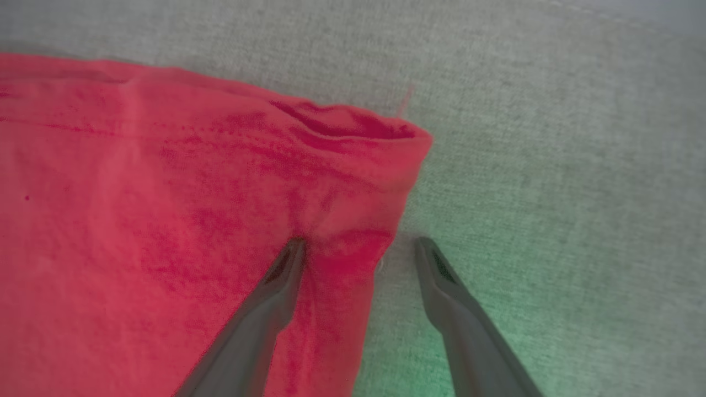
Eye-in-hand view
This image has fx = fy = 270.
Along the viewing direction, how far away is pixel column 522, row 105? In cm, please. Reply in plain English.
Answer:
The camera is 10.4 centimeters from pixel column 522, row 105.
How far is pixel column 515, row 63 located from pixel column 525, row 63? In cm, please. Reply in plain English.
Answer:
The distance is about 0.4 centimeters.
How far off is pixel column 275, row 28 from whoever took this picture? In cm, please. Reply in plain English.
Answer:
I'd estimate 10.9 centimeters.
Give me the range from the camera to pixel column 256, row 79. In cm, please. Reply in plain English.
Answer:
Maybe 10.8 centimeters.
